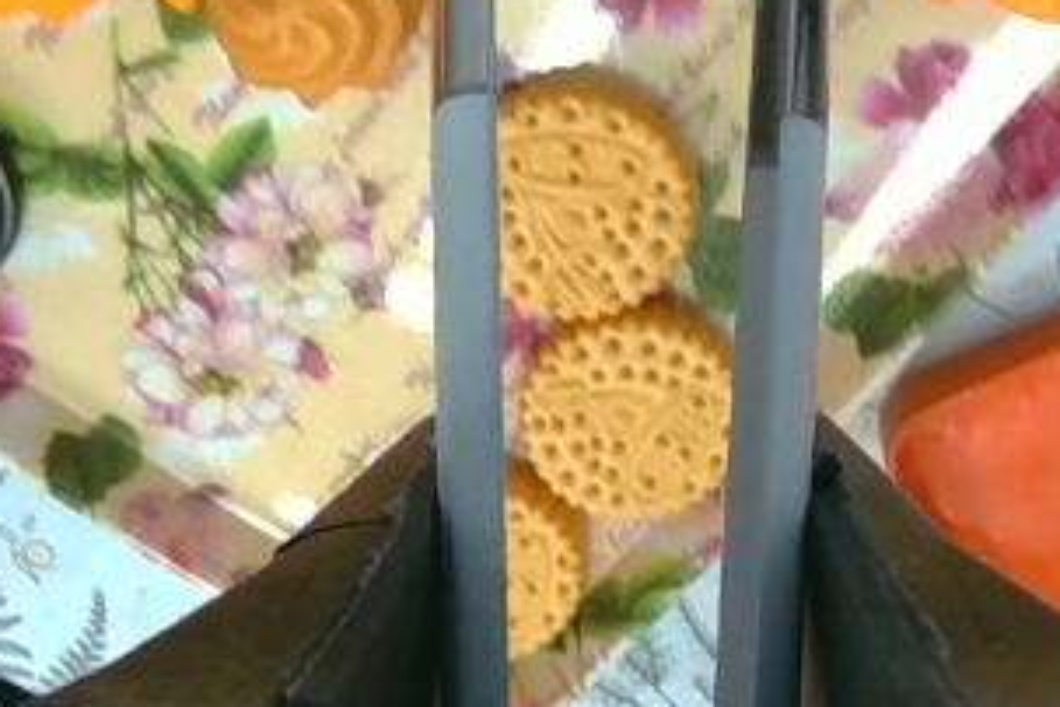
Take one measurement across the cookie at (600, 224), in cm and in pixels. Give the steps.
Real size ≈ 4.8 cm
Edges: (597, 70), (603, 311)
Size in the image = sqrt((603 - 597)^2 + (311 - 70)^2) = 241 px
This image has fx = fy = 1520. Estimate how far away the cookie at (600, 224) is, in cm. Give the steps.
Depth = focal length * real size / size in the image = 1520 * 4.8 / 241 = 30.3 cm
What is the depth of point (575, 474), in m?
0.32
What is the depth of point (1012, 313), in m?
0.32
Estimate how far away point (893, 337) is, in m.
0.31
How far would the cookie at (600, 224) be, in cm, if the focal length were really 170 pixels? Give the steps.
Depth = focal length * real size / size in the image = 170 * 4.8 / 241 = 3.4 cm
